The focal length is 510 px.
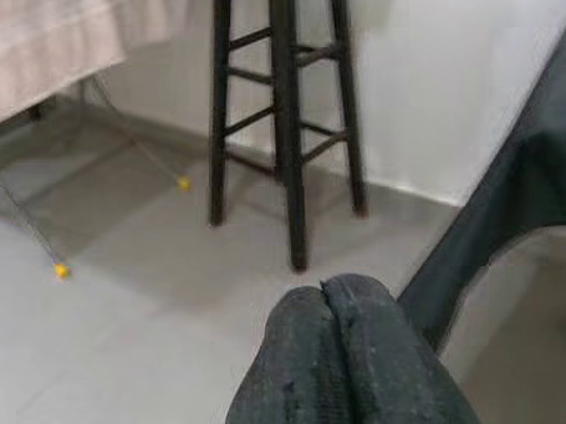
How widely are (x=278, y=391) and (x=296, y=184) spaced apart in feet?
3.272

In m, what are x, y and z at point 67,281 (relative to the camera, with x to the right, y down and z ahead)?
(-0.495, 0.161, 1.162)

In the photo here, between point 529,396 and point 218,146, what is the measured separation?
83.2cm

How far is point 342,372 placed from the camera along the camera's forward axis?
6.9cm

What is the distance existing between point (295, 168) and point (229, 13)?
33.4cm

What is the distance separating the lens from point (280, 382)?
65mm

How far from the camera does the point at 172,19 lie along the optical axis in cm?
104.9

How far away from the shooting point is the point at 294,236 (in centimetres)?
111.2

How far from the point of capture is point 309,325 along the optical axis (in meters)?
0.076

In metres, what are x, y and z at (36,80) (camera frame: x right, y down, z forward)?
(-0.415, -0.221, 0.872)

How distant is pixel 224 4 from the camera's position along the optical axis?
3.330 feet

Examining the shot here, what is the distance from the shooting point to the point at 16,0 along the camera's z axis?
80.5 cm

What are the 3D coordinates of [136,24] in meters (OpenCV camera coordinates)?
(-0.277, -0.354, 0.983)

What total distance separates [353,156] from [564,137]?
0.927 m

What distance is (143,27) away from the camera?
39.42 inches

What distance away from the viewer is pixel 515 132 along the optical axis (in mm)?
296
